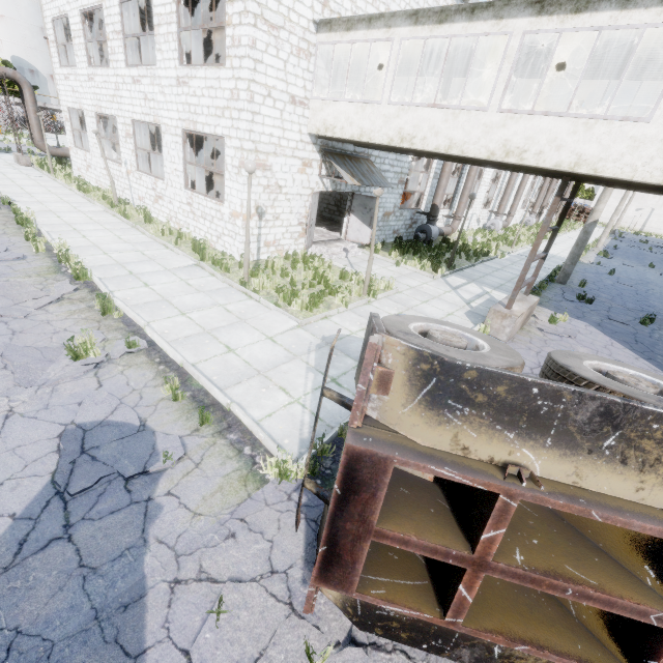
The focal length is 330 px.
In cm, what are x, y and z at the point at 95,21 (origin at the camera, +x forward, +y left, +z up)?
(1955, 1390, 1829)

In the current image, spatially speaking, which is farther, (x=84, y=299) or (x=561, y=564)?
(x=84, y=299)

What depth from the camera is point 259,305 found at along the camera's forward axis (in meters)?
9.24

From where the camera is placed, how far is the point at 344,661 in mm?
2975

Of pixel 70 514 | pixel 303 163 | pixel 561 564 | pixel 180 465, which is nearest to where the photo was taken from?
pixel 561 564

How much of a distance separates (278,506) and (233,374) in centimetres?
285

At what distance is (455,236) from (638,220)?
63.7 meters

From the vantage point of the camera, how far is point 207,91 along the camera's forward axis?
35.7ft

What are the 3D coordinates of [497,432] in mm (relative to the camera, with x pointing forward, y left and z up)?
(2324, -1166, -708)

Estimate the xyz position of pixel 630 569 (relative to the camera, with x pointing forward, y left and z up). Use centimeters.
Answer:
(252, -227, -180)

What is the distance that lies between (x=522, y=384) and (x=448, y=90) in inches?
524

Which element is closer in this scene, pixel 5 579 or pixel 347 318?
pixel 5 579

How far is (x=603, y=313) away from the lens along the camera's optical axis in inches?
541

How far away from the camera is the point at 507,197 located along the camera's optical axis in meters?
28.7

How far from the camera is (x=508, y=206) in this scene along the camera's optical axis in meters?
34.0

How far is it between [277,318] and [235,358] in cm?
202

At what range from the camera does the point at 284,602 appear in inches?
131

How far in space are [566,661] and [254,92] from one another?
1283 centimetres

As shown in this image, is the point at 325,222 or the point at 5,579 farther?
the point at 325,222

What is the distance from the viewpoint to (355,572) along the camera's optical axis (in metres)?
2.62

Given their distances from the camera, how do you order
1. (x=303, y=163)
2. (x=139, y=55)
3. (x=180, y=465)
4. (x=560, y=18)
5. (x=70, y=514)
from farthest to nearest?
(x=139, y=55), (x=303, y=163), (x=560, y=18), (x=180, y=465), (x=70, y=514)

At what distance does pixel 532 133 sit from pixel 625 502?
8380 millimetres

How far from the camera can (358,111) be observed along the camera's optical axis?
34.1ft
